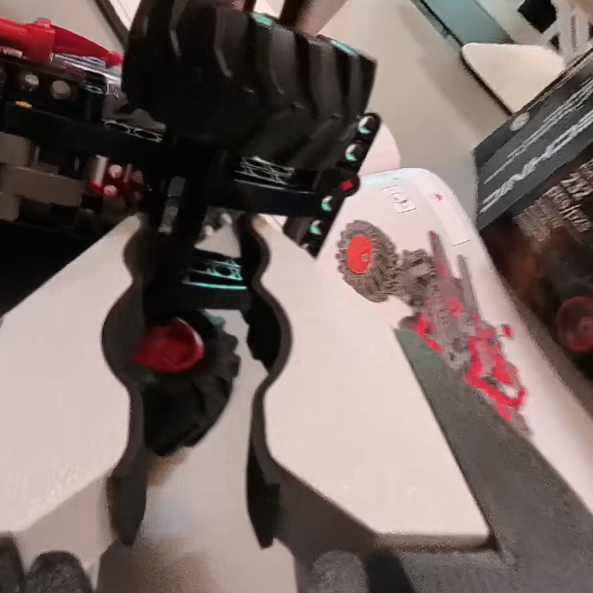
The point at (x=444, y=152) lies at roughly 0.37 metres from the camera.
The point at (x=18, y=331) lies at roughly 0.09 metres from the camera.
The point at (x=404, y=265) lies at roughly 0.27 metres from the camera.
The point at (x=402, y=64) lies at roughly 0.41 metres from the camera.
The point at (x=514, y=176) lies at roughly 0.33 metres from the camera.
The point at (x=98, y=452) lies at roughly 0.07 metres from the camera.
